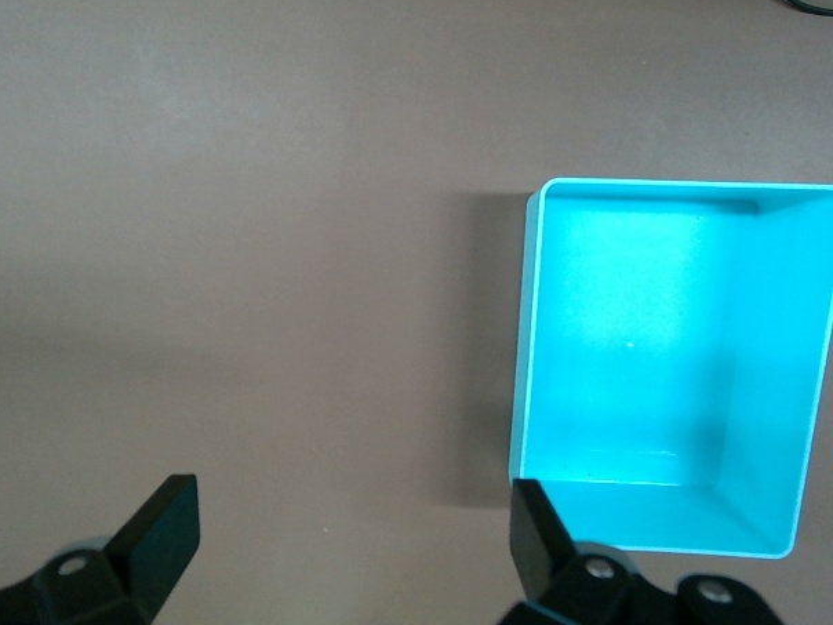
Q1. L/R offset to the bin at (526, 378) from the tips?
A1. To be in line with the bin at (526, 378), the fingertips should slide 5.0 inches to the right.

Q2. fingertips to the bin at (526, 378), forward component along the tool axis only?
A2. Only counting the approach direction, the bin at (526, 378) is forward of the fingertip plane by 11.7 inches.

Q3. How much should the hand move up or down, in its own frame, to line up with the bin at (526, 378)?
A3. The gripper's vertical error to the bin at (526, 378), expressed in its own frame, is 1.8 inches down.

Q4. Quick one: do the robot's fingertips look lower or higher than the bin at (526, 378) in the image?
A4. The robot's fingertips are lower in the image.

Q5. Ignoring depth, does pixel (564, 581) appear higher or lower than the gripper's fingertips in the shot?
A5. In the shot, pixel (564, 581) appears lower than the gripper's fingertips.

